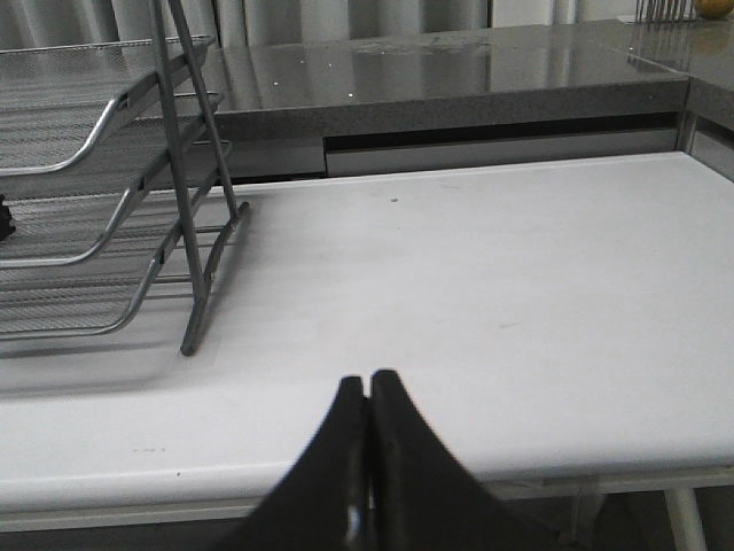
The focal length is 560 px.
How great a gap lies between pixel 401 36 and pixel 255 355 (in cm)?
98.1

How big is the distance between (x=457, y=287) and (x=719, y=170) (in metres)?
0.404

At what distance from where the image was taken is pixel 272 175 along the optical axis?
0.748m

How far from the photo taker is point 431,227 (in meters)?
0.599

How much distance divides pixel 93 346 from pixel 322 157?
392 millimetres

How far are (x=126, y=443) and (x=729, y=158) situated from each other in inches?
26.82

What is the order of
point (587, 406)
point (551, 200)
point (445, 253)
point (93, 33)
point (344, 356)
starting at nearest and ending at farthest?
point (587, 406), point (344, 356), point (445, 253), point (551, 200), point (93, 33)

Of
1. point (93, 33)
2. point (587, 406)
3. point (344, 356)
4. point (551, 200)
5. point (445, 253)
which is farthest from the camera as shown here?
point (93, 33)

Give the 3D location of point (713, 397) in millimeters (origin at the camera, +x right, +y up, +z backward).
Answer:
(220, -85, -357)

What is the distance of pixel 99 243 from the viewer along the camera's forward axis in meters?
0.360

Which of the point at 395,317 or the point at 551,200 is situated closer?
the point at 395,317

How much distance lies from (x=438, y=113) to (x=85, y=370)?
491mm

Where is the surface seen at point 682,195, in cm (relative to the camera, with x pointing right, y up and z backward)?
(35.0, 7.3, -62.4)

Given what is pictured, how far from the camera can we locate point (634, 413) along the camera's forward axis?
35.0 centimetres

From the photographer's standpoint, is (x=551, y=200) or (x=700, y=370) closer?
(x=700, y=370)

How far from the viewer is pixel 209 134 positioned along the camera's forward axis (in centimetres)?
54.8

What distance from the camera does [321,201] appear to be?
681 millimetres

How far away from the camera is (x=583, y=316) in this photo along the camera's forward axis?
0.442 meters

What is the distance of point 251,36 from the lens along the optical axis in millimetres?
1280

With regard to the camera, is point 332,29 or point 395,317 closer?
point 395,317

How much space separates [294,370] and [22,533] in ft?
0.622

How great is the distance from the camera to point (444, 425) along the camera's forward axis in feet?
1.154

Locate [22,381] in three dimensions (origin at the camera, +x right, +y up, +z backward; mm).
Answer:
(-251, -88, -419)
